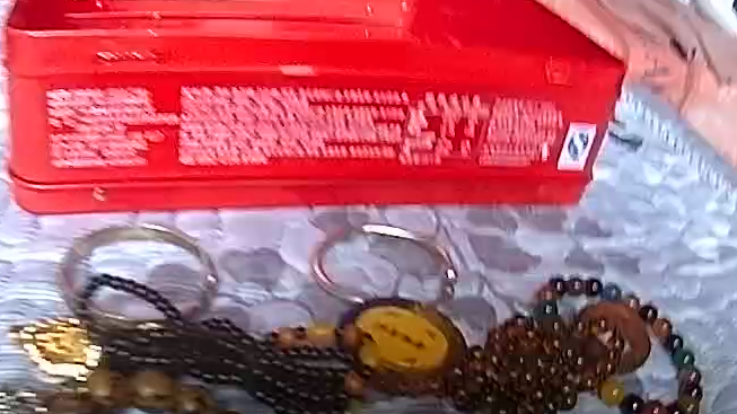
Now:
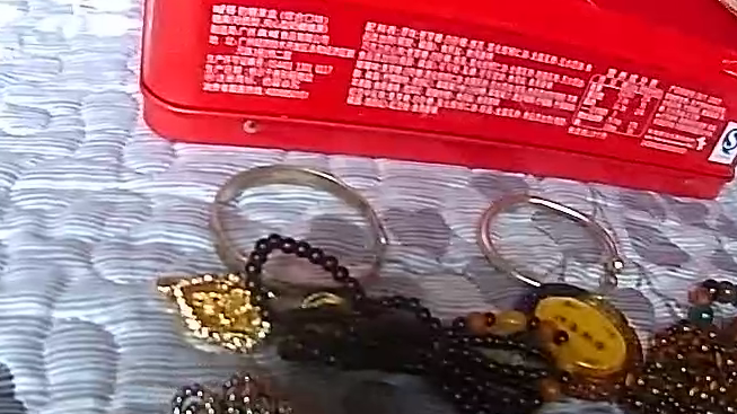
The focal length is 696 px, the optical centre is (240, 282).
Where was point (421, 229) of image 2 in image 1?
[256, 266]
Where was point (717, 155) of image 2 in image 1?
[565, 162]
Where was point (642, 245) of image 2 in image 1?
[487, 255]
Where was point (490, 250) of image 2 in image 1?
[322, 277]
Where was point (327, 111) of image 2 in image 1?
[167, 172]
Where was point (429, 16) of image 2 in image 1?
[240, 75]
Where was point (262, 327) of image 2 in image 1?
[94, 358]
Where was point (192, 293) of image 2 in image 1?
[37, 336]
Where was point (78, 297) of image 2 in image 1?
out of view
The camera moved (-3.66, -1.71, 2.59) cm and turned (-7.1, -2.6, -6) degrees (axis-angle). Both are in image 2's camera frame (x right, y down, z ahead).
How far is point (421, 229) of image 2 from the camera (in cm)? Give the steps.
Match in image 1: (256, 266)
Lens distortion: small
Without the rotation = (256, 266) rotated by (7.1, 2.6, 6) degrees = (294, 182)
Shift in x = 294 - 421 = -127 px
Pixels from centre = 294 - 240 = 54 px
Depth = (focal length * move right - pixels from centre * move ahead) / shift = (696 * (-3.66) - 54 * 2.59) / (-127) = (-2547.36 - 139.86) / (-127) = -2687.22 / (-127) = 21.2 cm
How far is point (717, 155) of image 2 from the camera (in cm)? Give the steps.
Match in image 1: (565, 162)
Lens distortion: too large to triangulate
Estimated depth ~ 23.0 cm
